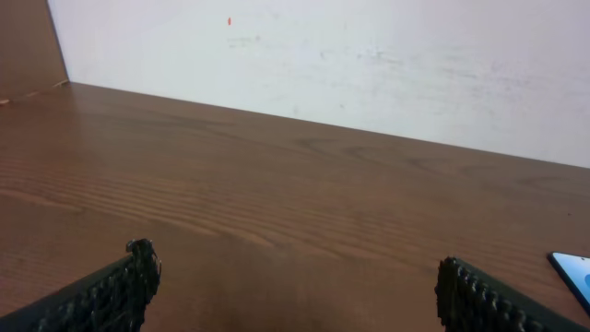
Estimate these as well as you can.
Query: If I wanted my jaws lined up with the phone, how far would I slide sideways? Measure in mm. Format: JSON Count left as positive.
Result: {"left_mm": -315}
Query: Along the gripper's axis, how far is the phone ahead of the jaws? Measure in mm. Format: JSON
Result: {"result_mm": 184}
